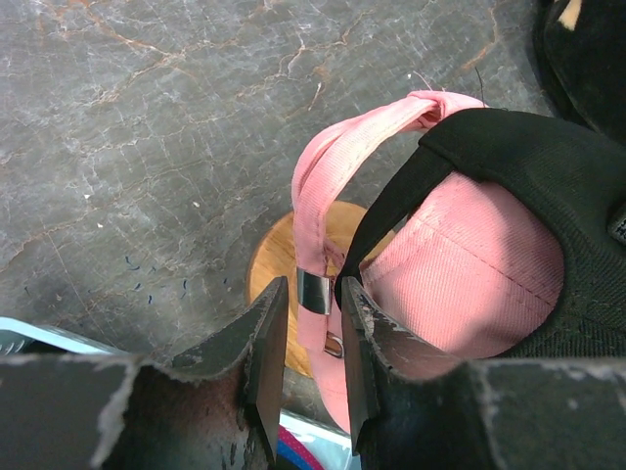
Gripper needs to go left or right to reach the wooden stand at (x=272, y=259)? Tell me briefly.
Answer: Going by the photo, left.
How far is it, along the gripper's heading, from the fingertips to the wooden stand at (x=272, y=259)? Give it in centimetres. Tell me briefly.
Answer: 11.2 cm more.
